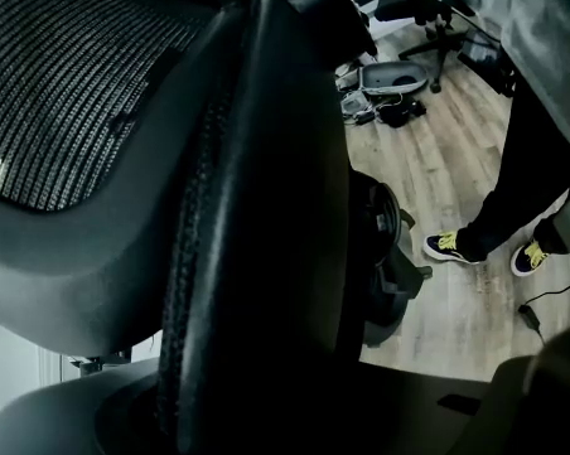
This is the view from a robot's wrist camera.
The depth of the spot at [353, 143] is 127.4 cm.
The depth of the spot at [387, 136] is 112.4 cm.
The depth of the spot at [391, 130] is 111.9 cm.
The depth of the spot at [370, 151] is 117.9 cm.
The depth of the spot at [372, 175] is 112.6 cm.
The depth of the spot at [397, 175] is 102.9 cm.
